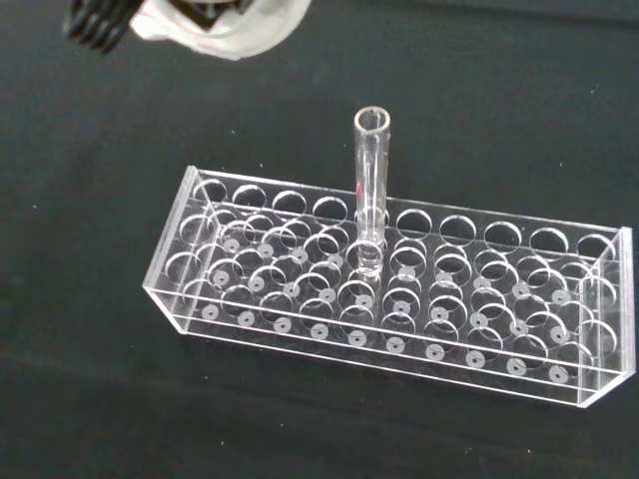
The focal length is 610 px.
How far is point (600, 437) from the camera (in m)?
0.35
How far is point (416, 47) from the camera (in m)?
0.50
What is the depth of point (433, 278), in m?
0.39
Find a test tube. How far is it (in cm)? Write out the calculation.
Pixel: (371, 119)
Endpoints: (356, 178), (386, 178)
Size in pixels = 386 - 356 = 30 px
True size ~ 1.5 cm
Distance = focal length * true size / size in pixels = 610 * 1.5 / 30 = 30.5 cm
